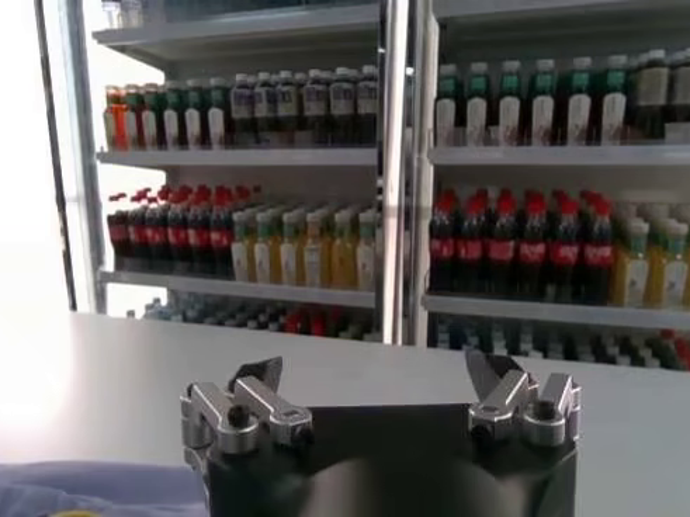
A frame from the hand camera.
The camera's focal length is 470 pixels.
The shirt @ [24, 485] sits 0.36 m from the camera.
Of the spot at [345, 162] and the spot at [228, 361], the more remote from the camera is the spot at [345, 162].
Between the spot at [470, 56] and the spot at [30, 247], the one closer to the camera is the spot at [470, 56].
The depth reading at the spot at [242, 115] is 1.28 m.
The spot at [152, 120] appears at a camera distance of 1.37 m.
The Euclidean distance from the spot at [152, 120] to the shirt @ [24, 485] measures 1.20 m.
